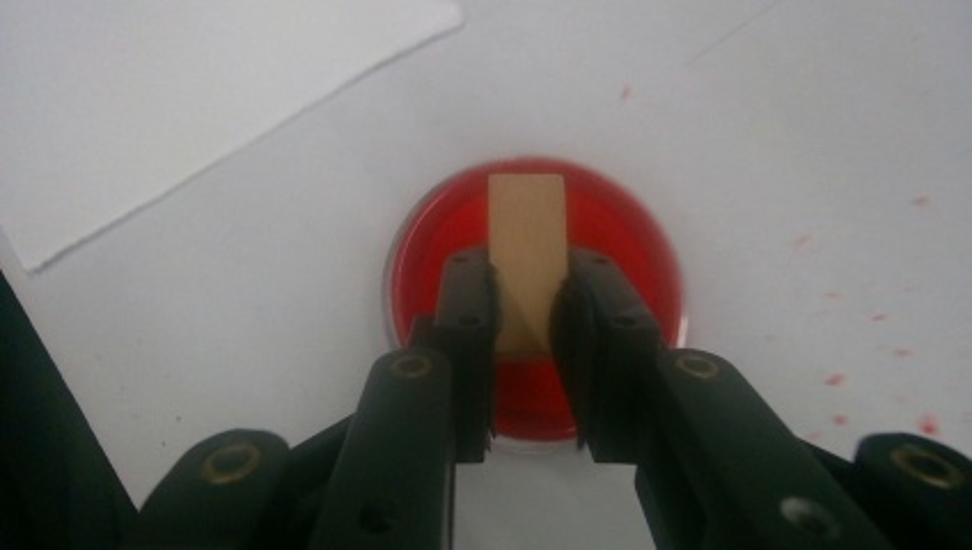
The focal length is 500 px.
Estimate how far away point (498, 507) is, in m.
0.125
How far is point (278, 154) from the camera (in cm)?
15.2
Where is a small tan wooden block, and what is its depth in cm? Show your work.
Location: (528, 205)
Opposite edges: (528, 175), (528, 354)
Apparent size = 354 - 175 = 179 px
Real size ≈ 3.4 cm
Depth = focal length · real size / apparent size = 500 · 3.4 / 179 = 9.5 cm
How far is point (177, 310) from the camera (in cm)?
13.5
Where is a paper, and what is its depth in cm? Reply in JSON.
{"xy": [147, 85], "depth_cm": 15.6}
